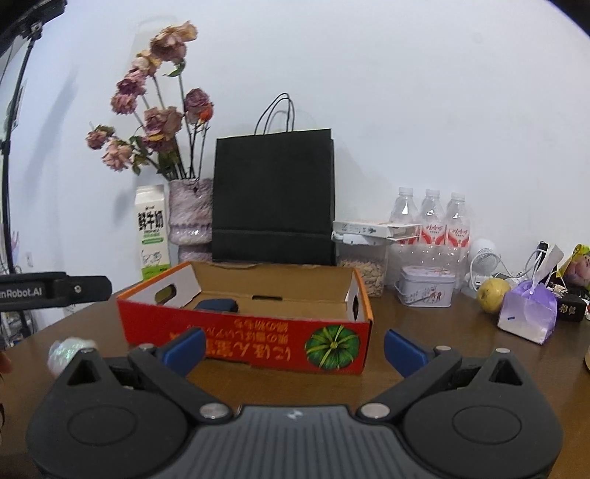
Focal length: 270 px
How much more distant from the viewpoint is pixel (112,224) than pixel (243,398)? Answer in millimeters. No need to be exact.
527 millimetres
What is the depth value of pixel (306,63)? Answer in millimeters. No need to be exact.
546 millimetres
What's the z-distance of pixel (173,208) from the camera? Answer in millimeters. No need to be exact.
570 millimetres
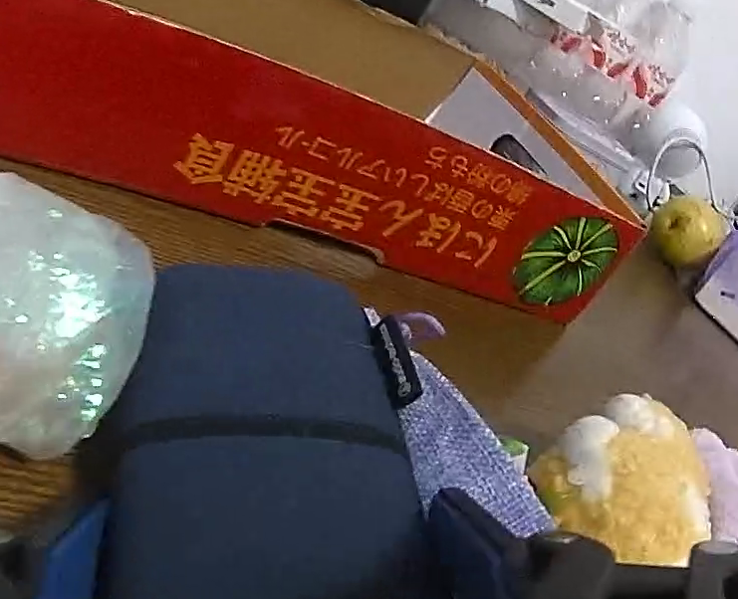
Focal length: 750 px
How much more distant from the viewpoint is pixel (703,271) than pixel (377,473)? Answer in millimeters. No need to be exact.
515 millimetres
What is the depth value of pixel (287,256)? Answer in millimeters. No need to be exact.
305 millimetres
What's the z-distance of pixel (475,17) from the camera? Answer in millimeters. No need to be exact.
565 millimetres
